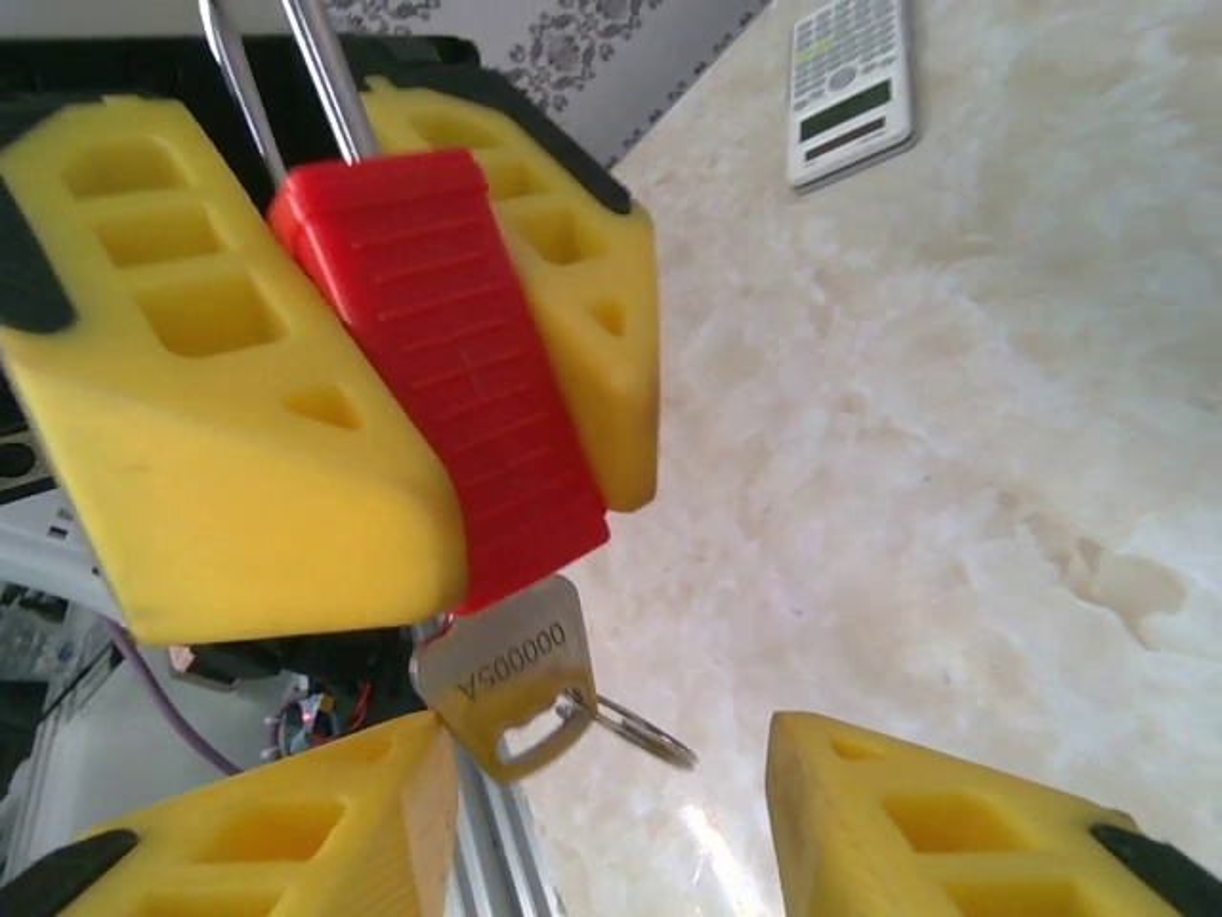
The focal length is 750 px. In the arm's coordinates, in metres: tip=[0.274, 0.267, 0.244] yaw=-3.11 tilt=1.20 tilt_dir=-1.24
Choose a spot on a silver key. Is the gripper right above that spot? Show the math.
Silver key: pixel (506, 669)
Spot straight below the gripper: (616, 750)
Offset right in the image ≈ -0.004 m
Offset up in the image ≈ 0.006 m
Image right, in the arm's axes = (cos(yaw), sin(yaw)) = (cos(-3.11), sin(-3.11)) = (-1.000, -0.032)
Image up, in the arm's axes = (-sin(yaw), cos(yaw)) = (0.032, -1.000)
Move = offset right * image right + offset up * image up = -0.004 * (-1.000, -0.032) + 0.006 * (0.032, -1.000) = (0.004, -0.006) m
Target = tip + move = (0.274, 0.267) + (0.004, -0.006) = (0.278, 0.261) m
Length of the move = sqrt(0.004^2 + (-0.006)^2) = 0.007 m
Lined up (within 0.02 m)? 0.007 < 0.02, so yes
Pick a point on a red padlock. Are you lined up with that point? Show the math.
Red padlock: pixel (449, 363)
Spot straight below the gripper: (616, 750)
Offset right in the image ≈ 0.014 m (as if seen from straight overhead; perspective puts the point's pixel left of the landing spot)
Offset up in the image ≈ 0.023 m
Image right, in the arm's axes = (cos(yaw), sin(yaw)) = (cos(-3.11), sin(-3.11)) = (-1.000, -0.032)
Image up, in the arm's axes = (-sin(yaw), cos(yaw)) = (0.032, -1.000)
Move = offset right * image right + offset up * image up = 0.014 * (-1.000, -0.032) + 0.023 * (0.032, -1.000) = (-0.013, -0.023) m
Target = tip + move = (0.274, 0.267) + (-0.013, -0.023) = (0.261, 0.244) m
Length of the move = sqrt((-0.013)^2 + (-0.023)^2) = 0.026 m
Lined up (within 0.02 m)? 0.026 >= 0.02, so no
